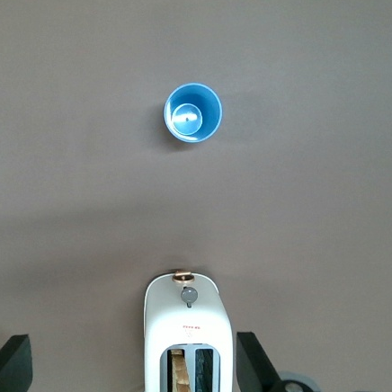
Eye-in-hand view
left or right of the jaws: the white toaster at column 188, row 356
Right.
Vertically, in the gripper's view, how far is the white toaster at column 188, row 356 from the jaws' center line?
Down by 19.1 cm.
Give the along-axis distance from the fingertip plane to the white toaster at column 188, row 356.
32.6 cm.
